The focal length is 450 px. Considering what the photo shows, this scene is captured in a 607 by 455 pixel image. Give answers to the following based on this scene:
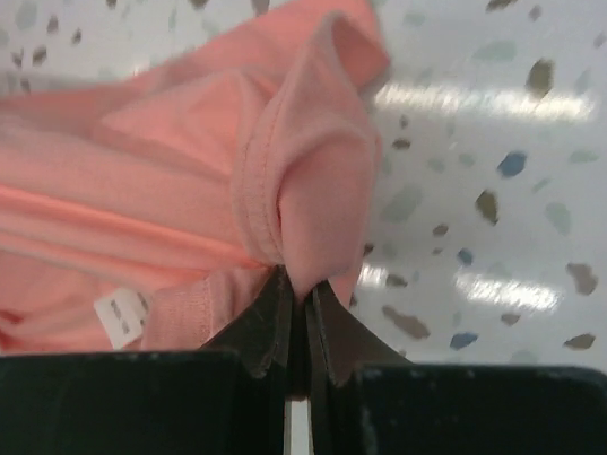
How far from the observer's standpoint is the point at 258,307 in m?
0.104

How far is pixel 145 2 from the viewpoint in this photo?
0.276 m

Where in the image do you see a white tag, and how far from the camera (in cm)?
(121, 317), 19.1 cm

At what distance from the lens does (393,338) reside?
0.267 meters

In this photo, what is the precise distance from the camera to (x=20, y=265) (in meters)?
0.315

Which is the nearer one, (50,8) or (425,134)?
(425,134)

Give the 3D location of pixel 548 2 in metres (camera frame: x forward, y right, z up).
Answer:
(0.223, 0.126, 0.115)

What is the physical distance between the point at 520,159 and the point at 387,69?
88 mm

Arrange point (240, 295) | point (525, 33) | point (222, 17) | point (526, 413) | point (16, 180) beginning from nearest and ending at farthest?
1. point (526, 413)
2. point (240, 295)
3. point (16, 180)
4. point (525, 33)
5. point (222, 17)

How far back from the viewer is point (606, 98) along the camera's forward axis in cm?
22.3

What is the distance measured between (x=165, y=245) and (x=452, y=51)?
0.181 meters

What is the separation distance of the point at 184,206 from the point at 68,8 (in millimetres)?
217

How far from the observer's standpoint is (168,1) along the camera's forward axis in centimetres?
27.2

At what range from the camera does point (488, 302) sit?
251mm

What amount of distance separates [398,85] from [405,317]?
0.134m

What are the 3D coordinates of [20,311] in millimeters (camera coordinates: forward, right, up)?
(323, -207, -61)

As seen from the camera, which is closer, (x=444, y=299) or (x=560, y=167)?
(x=560, y=167)

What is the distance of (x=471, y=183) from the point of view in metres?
0.245
